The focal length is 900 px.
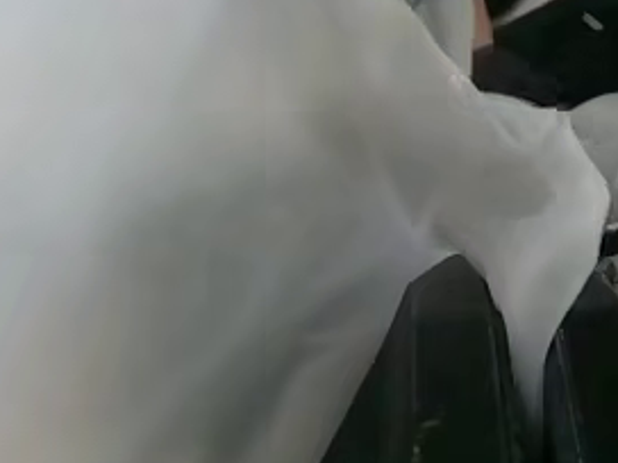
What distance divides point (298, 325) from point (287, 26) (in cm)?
2.9

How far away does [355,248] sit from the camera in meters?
0.088

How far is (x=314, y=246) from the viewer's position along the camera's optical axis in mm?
87

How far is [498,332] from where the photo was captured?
74 millimetres

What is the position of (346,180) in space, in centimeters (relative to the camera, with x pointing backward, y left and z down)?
(-8.9, -0.4, -0.5)

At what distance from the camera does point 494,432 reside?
0.066 metres

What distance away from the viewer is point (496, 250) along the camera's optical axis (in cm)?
8.1

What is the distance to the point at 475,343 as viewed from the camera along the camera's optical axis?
0.237 ft

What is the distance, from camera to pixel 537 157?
0.083 meters

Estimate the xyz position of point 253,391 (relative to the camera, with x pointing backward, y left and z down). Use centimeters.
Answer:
(-8.1, 0.5, 1.4)

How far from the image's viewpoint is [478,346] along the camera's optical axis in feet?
0.237

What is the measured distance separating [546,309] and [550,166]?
0.015m

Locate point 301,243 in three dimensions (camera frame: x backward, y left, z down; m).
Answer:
(-0.087, 0.001, 0.001)

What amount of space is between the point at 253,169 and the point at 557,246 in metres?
0.029

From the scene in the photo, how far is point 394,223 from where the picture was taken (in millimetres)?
89
